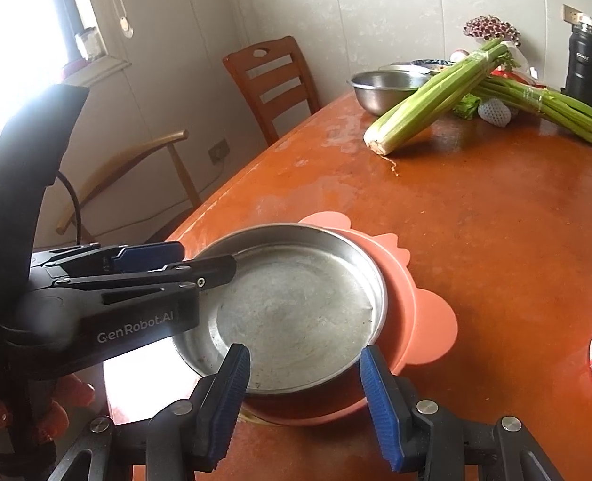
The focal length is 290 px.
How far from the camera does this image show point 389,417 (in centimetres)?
7.1

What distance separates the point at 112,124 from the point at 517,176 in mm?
1043

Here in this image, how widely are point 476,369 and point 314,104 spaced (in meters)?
1.276

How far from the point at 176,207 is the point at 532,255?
1.073 meters

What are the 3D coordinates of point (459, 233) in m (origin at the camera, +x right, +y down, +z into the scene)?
(0.153, -0.011, 0.243)

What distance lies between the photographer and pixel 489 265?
0.209 metres

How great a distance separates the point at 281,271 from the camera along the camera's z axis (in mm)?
199

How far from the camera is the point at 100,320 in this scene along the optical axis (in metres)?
0.081

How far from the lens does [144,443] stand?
0.060m

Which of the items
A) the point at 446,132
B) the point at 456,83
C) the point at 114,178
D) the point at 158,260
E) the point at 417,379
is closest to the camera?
the point at 417,379

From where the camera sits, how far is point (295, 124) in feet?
4.389

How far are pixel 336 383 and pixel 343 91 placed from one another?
49.93 inches

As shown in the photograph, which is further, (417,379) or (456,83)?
(456,83)

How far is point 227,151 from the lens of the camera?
1246mm

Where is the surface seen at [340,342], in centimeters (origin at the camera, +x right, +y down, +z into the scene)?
(2.4, 5.5, 15.1)

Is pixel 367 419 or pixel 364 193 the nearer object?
pixel 367 419

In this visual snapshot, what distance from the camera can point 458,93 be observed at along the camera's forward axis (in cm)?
34.9

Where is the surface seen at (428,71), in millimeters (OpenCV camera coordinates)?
(276, -377, 505)

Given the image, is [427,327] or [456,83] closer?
[427,327]

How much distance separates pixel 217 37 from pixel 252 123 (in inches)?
18.53

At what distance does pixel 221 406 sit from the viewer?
77 millimetres

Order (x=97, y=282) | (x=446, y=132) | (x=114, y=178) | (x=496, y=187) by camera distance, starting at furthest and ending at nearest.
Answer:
(x=114, y=178), (x=446, y=132), (x=496, y=187), (x=97, y=282)

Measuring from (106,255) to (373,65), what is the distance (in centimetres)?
119.2
